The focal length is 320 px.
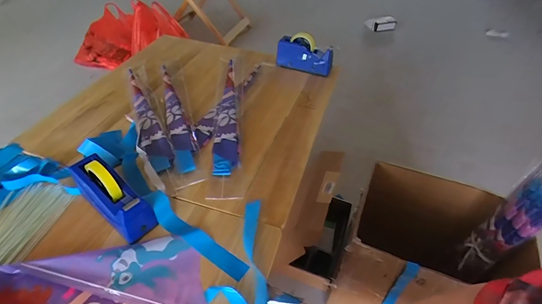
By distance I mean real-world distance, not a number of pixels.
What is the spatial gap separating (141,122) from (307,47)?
64.3cm

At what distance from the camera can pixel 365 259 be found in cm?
79.2

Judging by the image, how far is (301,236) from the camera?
3.322 ft

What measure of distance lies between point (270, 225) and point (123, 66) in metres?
0.849

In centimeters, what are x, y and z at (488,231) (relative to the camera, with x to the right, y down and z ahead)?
(59.5, 21.9, 87.5)

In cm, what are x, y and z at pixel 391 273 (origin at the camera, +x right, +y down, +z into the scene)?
(29.6, 29.7, 78.1)

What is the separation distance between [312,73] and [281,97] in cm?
21.8

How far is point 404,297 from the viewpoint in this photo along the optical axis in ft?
2.677

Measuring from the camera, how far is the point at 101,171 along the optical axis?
0.640 m

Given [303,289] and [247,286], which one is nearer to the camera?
[247,286]

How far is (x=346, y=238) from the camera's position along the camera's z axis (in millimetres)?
1212

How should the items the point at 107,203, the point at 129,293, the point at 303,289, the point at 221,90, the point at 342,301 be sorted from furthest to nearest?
1. the point at 303,289
2. the point at 221,90
3. the point at 342,301
4. the point at 107,203
5. the point at 129,293

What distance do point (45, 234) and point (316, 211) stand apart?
28.50 inches

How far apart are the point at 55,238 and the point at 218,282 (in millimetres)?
391

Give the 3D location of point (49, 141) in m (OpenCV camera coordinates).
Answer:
(-0.622, -0.030, 0.894)

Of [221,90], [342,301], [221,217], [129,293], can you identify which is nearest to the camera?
[129,293]

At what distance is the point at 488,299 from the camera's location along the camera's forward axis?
360 mm

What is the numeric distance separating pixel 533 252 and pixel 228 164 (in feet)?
2.638

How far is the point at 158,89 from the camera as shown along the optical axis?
42.67 inches

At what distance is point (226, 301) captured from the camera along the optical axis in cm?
58.0

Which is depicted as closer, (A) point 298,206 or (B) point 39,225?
(B) point 39,225

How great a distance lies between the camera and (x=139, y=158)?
83.8 cm

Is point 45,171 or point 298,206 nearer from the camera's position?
point 45,171
